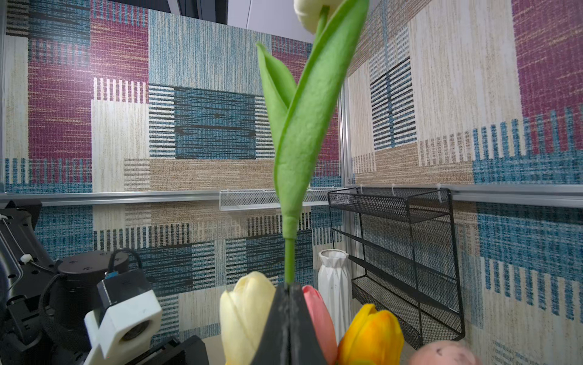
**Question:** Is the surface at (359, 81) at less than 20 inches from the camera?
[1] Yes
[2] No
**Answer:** [2] No

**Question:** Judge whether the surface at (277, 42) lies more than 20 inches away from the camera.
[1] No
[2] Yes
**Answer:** [2] Yes

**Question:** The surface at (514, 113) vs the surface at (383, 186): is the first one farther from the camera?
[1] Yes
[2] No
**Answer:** [2] No

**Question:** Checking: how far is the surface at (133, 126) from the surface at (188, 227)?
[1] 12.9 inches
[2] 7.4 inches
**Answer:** [1] 12.9 inches

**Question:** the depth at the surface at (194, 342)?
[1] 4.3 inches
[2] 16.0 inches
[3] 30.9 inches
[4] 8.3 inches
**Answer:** [4] 8.3 inches

